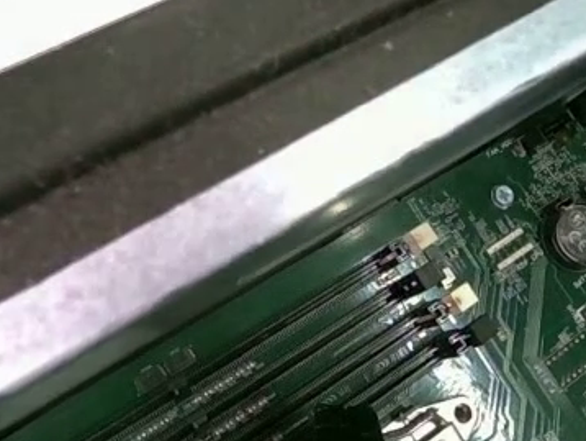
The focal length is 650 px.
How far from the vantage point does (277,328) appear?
190 millimetres

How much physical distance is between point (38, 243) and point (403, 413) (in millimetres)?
165

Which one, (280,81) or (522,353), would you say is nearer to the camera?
(280,81)

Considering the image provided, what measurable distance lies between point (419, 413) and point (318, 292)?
0.04 metres

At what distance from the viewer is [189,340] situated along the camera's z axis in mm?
186

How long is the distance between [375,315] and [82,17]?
146mm

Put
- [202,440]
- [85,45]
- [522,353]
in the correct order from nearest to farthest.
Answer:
1. [85,45]
2. [202,440]
3. [522,353]

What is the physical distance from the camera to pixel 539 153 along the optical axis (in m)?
0.22

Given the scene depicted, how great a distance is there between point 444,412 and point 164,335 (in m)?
0.08

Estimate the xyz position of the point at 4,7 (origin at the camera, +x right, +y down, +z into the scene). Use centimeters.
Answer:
(-10.2, -7.5, 22.5)

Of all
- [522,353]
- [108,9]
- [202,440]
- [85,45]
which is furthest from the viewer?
[108,9]

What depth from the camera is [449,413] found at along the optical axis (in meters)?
0.19

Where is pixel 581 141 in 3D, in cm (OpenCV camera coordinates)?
(10.2, -2.8, 22.4)

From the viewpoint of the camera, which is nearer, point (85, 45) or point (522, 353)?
point (85, 45)

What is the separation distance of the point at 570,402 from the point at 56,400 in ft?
0.49

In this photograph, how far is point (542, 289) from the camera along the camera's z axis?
207mm

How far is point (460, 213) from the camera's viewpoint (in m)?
0.21

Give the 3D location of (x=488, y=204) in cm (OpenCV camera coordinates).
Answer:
(6.5, -0.6, 21.2)

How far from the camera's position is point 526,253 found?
0.688 feet

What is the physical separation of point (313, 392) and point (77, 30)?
5.79 inches

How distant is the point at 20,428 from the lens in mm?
174

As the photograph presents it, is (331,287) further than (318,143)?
Yes

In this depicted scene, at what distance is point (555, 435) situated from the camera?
196mm
